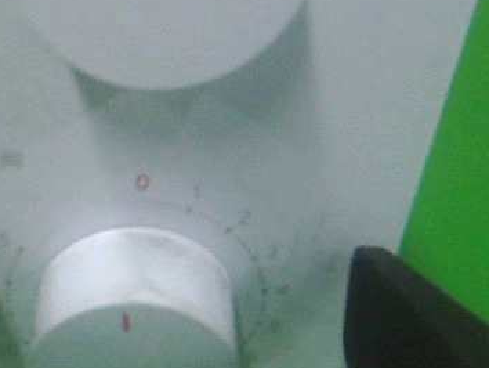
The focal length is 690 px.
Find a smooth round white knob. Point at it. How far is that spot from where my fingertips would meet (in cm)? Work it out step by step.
Where the fingertips would meet: pixel (161, 289), depth ≈ 12.0 cm
Smooth round white knob: pixel (134, 347), depth ≈ 11.5 cm
Ahead = object depth - fingertip depth = 11.5 - 12.0 = -0.5 cm
Right of the fingertips ≈ -0.4 cm
Down from the fingertips ≈ 0.8 cm
Straight-line distance = √(ahead² + right² + down²) = √((-0.5)² + (-0.4)² + 0.8²) = 1.0 cm
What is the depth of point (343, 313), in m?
0.136
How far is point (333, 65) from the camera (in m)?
0.107
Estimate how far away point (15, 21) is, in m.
0.100
